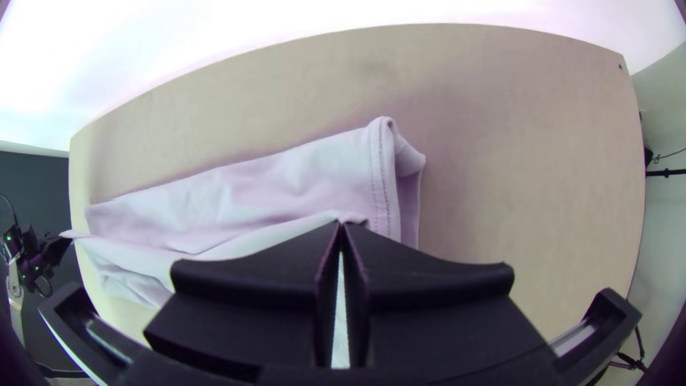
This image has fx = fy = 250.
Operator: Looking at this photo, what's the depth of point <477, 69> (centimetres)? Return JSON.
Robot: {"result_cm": 15.6}
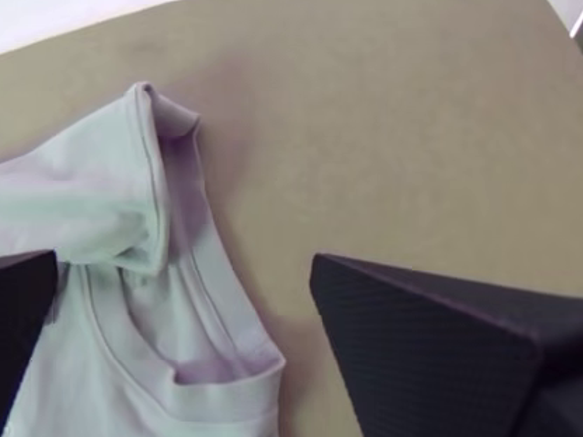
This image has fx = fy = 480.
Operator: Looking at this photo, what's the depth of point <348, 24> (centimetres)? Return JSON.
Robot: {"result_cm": 30.6}
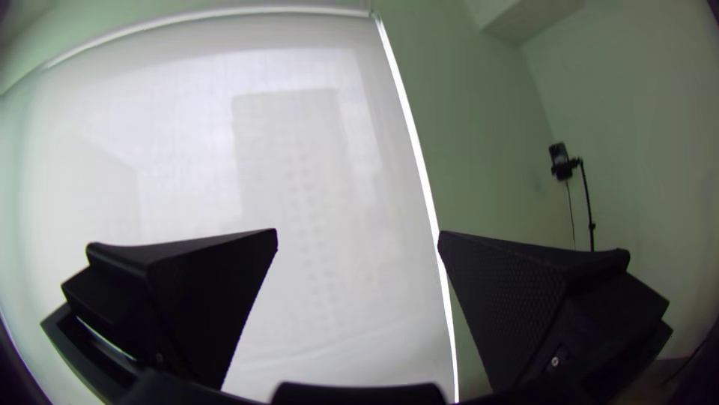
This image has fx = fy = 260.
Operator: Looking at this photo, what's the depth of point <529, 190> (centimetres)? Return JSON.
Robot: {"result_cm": 90.5}
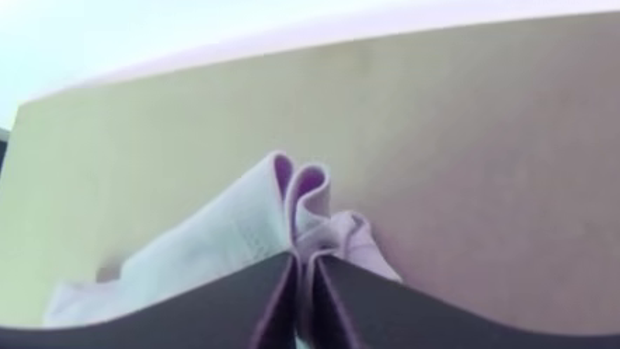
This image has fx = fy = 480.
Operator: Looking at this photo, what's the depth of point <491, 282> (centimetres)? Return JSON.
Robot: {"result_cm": 16.7}
